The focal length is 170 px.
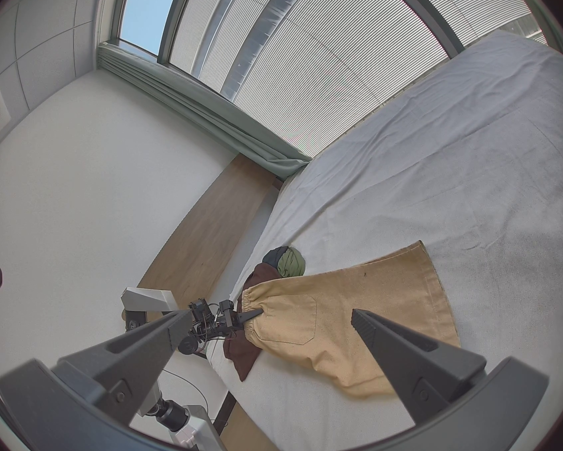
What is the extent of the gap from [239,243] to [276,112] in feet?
3.243

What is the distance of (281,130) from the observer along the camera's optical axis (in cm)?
123.5

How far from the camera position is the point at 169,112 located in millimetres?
1188

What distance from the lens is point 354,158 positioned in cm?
74.9

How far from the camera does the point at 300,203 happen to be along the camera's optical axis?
3.107 feet

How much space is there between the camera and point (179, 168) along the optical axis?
3.671 ft

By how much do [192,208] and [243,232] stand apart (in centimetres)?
38.6

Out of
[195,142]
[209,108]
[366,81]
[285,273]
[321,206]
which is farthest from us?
[195,142]

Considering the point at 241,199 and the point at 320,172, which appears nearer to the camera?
the point at 320,172

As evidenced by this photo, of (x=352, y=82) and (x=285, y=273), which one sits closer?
(x=285, y=273)

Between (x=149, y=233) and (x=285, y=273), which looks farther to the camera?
(x=149, y=233)

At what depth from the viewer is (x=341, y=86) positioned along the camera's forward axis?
88.1 cm

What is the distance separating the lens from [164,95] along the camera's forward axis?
105.0 cm

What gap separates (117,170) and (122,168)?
37mm

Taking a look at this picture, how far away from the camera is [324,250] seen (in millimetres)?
556

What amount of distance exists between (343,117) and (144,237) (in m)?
1.511

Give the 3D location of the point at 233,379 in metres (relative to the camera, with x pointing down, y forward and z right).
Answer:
(0.553, 0.477, -0.163)

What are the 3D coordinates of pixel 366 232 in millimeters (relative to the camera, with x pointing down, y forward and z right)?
(19, 451, 236)

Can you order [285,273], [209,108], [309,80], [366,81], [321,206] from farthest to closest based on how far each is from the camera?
[209,108]
[309,80]
[366,81]
[321,206]
[285,273]

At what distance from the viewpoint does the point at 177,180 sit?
108.5cm

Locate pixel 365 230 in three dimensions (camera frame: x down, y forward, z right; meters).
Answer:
(0.013, 0.458, 0.236)

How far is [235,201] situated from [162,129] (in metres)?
0.886

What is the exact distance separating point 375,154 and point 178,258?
1139 mm
